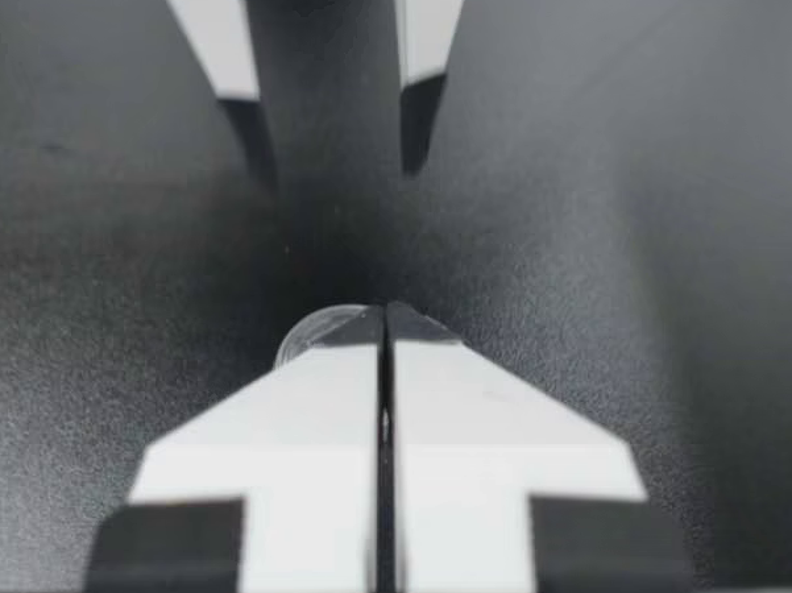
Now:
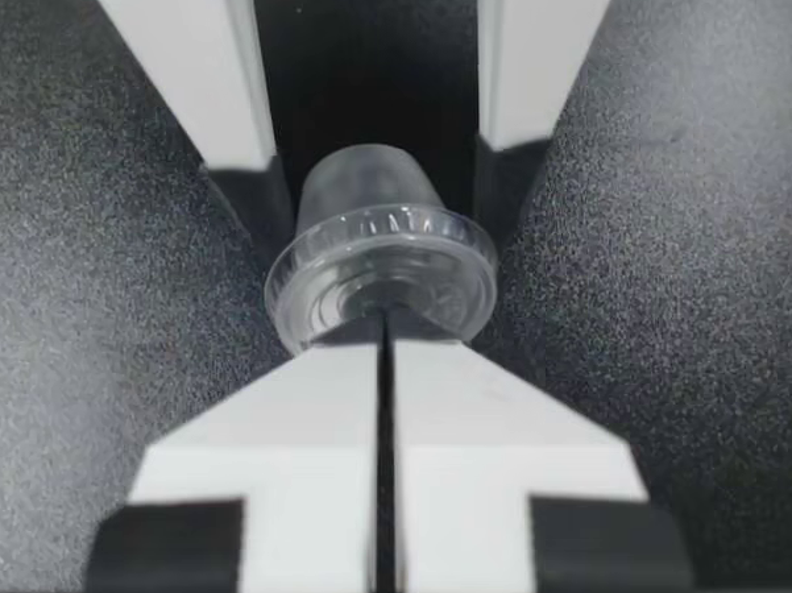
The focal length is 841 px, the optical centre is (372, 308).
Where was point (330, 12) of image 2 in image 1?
[313, 237]
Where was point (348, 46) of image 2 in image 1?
[325, 259]
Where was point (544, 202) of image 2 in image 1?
hidden
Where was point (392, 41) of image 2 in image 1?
[354, 255]
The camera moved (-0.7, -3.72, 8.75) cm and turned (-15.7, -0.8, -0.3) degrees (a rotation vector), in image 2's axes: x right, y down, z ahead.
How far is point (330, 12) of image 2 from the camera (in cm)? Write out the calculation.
In image 1: (313, 237)
Lens distortion: small
Without the rotation = (313, 237) rotated by (15.7, 0.8, 0.3) degrees = (322, -7)
Shift in y = -7 - 12 = -19 px
Pixels from centre = -7 - 308 = -315 px
Depth = (focal length · move down - pixels from centre · move ahead) / shift = (841 · (-3.72) - (-315) · 8.75) / (-19) = (-3128.52 - (-2756.25)) / (-19) = -372.27 / (-19) = 19.6 cm
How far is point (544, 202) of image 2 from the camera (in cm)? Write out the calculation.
In image 1: hidden, so can't triangulate
Depth ≈ 18.9 cm
